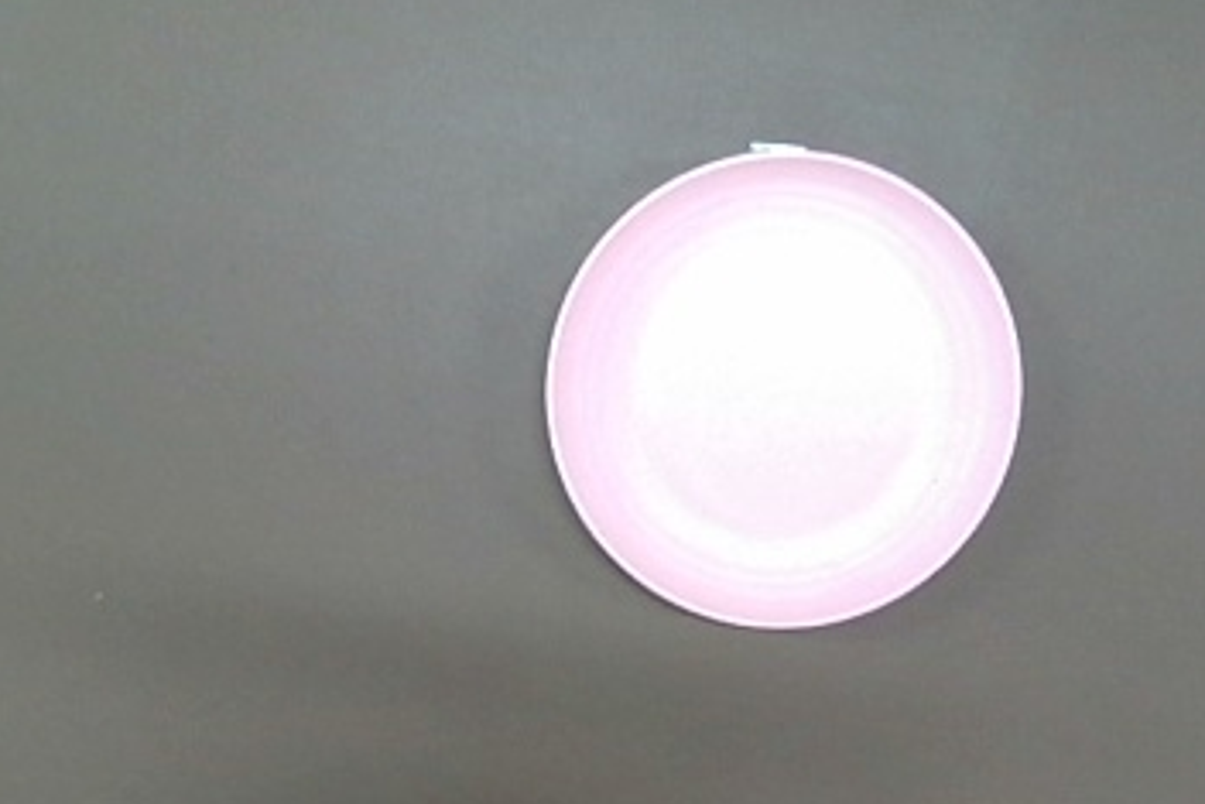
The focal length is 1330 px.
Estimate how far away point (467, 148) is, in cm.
56.0
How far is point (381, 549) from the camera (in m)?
0.586
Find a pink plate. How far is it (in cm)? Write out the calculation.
Position in the image: (785, 343)
Endpoints: (614, 559), (953, 220)
Apparent size = √((953 - 614)² + (559 - 220)²) = 479 px
Actual size ≈ 19.8 cm
Distance from the camera = focal length · actual size / apparent size = 1330 · 19.8 / 479 = 55.0 cm
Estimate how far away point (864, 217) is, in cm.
55.4
